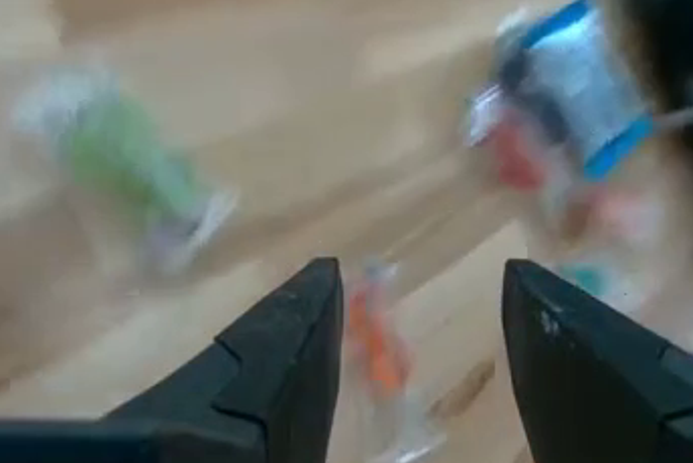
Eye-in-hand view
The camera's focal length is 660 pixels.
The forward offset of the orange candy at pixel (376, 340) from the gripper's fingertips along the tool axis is 0.12 m.
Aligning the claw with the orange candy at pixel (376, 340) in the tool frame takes 0.01 m left and 0.09 m down.
